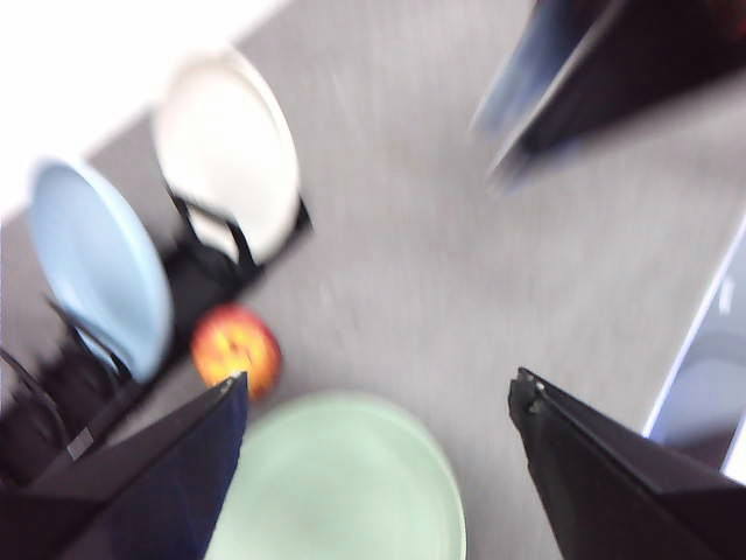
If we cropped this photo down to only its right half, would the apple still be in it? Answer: No.
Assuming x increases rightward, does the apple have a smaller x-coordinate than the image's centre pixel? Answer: Yes.
